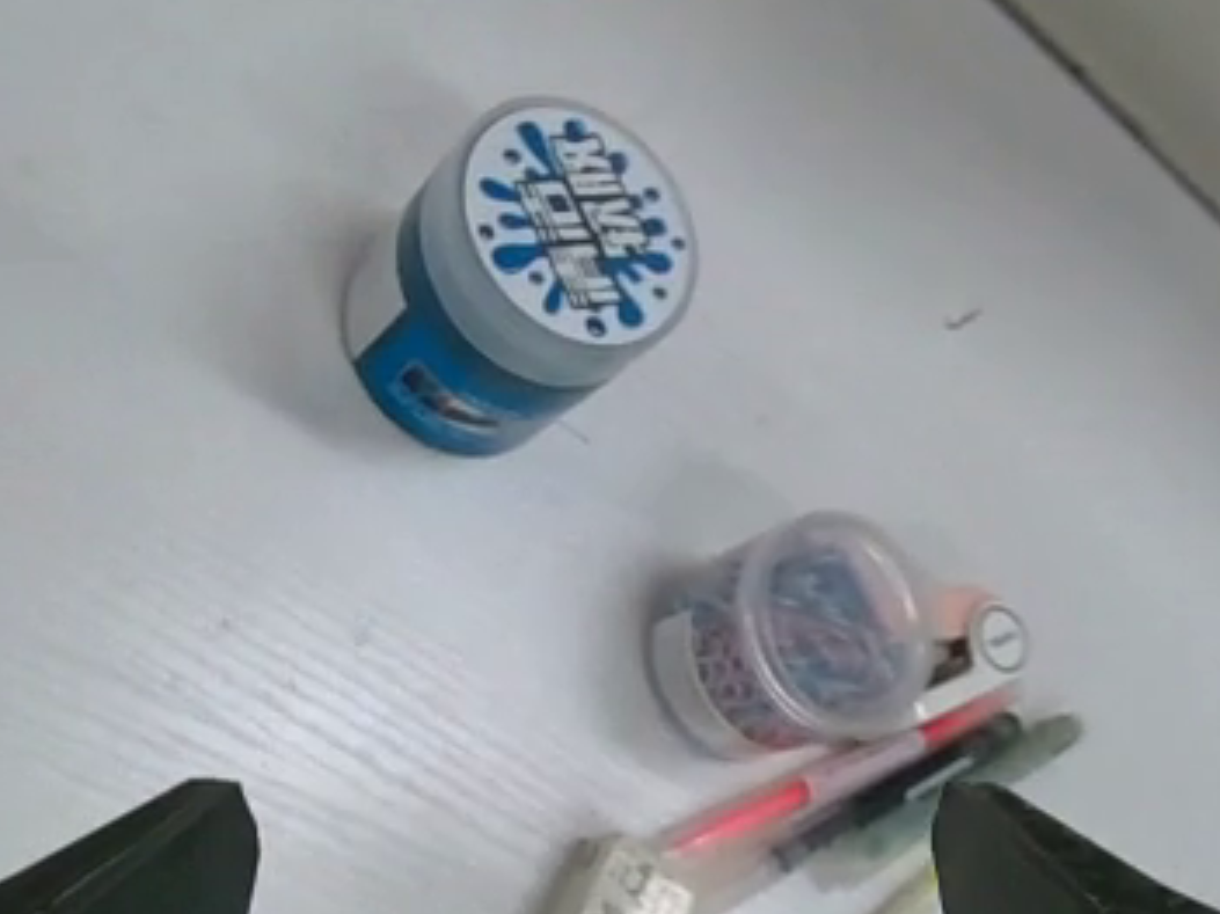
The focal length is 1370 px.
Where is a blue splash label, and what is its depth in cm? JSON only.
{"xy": [575, 217], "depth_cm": 30.7}
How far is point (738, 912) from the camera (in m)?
0.376
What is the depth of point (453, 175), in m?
0.297
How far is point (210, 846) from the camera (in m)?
0.137
